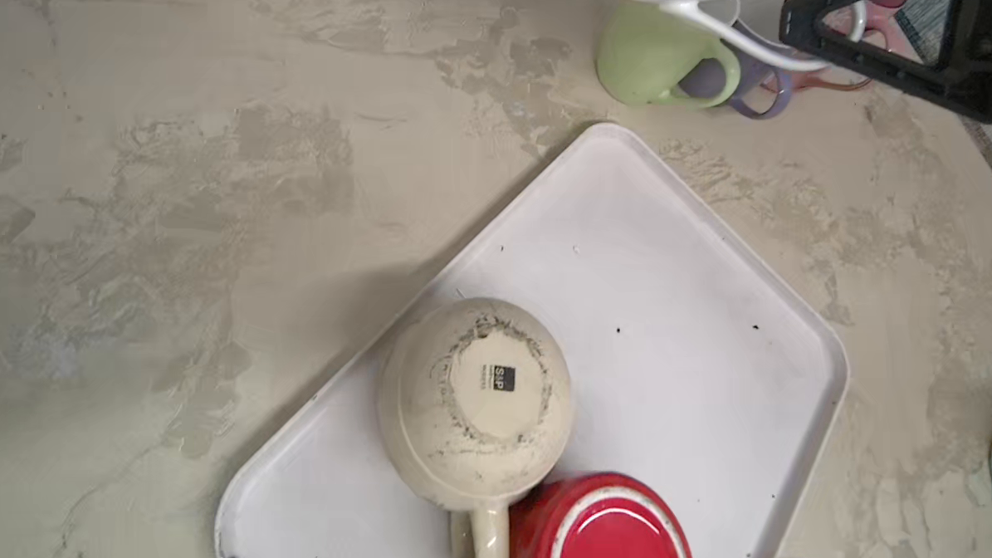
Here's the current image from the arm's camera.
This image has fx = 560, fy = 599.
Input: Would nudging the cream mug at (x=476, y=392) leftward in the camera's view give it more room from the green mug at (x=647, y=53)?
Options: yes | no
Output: yes
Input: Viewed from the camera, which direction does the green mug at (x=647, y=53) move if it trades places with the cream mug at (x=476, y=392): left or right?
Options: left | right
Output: left
